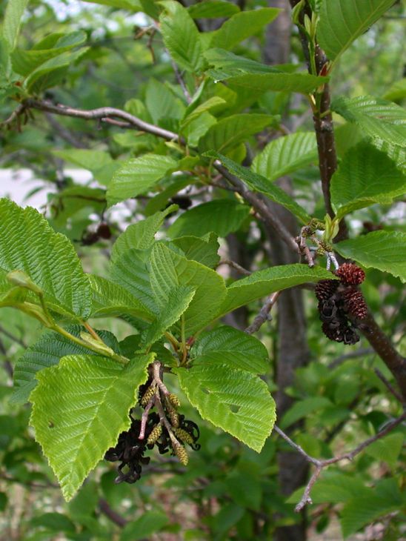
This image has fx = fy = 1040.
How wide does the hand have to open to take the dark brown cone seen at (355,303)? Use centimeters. 1.0 cm
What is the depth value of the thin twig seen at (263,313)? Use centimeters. 54.3 cm
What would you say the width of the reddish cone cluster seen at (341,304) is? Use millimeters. 23 mm
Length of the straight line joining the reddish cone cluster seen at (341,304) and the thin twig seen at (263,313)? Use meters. 0.056 m
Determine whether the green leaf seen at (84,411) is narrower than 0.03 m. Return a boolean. False
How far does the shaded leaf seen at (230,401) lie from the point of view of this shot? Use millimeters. 460 mm
